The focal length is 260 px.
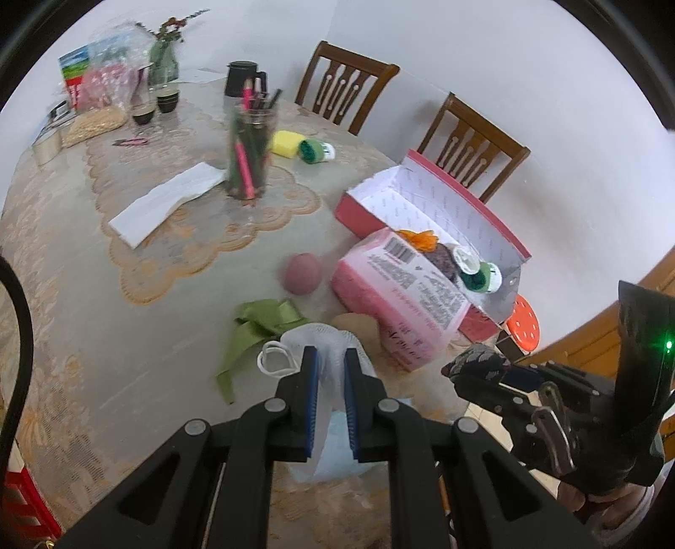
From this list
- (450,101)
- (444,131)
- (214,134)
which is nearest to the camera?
(214,134)

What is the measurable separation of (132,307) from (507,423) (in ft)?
1.10

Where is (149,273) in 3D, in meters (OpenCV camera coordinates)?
(-0.199, -0.017, 0.243)

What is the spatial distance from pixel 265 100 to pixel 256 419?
326 millimetres

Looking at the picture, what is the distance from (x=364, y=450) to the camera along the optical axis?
2.57 inches

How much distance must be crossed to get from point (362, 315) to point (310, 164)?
12.30 inches

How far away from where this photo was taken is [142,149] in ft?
1.15

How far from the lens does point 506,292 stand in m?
0.34

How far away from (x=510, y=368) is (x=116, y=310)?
1.207 feet

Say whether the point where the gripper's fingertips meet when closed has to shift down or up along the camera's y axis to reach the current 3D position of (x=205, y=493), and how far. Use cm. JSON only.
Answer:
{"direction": "down", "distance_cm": 2.2}

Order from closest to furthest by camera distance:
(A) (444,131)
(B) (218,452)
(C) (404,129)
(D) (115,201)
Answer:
(B) (218,452)
(D) (115,201)
(A) (444,131)
(C) (404,129)

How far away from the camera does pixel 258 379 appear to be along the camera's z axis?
0.733 ft

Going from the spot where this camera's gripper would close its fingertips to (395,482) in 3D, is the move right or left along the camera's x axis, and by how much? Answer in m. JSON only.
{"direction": "right", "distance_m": 0.018}

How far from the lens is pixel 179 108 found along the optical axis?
463mm

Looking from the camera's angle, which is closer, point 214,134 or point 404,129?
point 214,134

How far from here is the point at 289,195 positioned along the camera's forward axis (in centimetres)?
36.6

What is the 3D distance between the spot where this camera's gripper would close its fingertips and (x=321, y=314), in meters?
0.15

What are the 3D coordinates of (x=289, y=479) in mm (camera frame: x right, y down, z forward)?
(-33, 168, 180)

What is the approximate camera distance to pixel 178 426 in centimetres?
17.7

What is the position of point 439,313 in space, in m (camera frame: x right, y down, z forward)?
(0.115, 0.025, 0.244)

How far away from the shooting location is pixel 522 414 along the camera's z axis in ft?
0.33

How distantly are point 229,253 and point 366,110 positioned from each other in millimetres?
932

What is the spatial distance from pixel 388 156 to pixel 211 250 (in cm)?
121.4

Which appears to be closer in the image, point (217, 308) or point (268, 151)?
point (217, 308)

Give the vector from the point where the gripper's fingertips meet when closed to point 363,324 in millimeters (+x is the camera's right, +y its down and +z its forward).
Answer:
(36, -1, 111)

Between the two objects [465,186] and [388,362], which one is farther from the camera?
[465,186]

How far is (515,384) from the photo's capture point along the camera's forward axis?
147 millimetres
